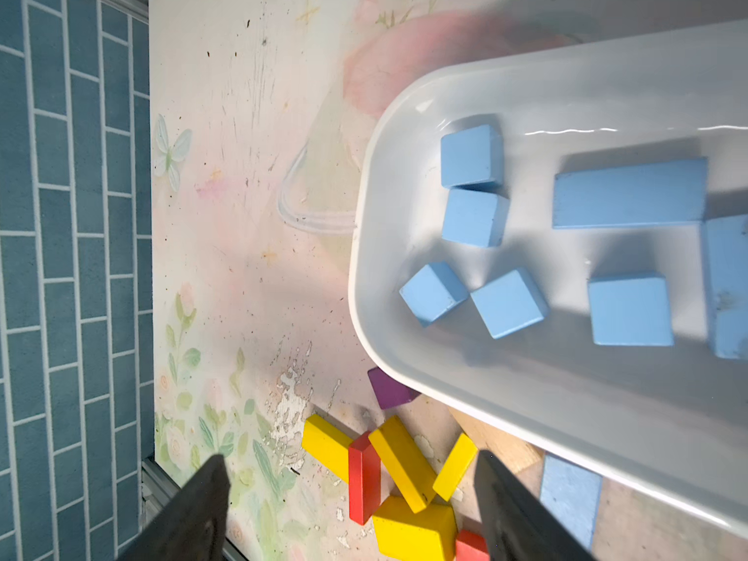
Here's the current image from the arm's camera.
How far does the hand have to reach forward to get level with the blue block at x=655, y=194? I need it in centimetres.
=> 10 centimetres
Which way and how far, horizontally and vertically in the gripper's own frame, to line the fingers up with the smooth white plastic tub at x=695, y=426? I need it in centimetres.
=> 18 centimetres right, then 5 centimetres down
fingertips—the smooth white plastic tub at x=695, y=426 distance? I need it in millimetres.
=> 198 millimetres
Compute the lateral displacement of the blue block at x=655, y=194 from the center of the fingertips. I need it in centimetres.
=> 15 centimetres right
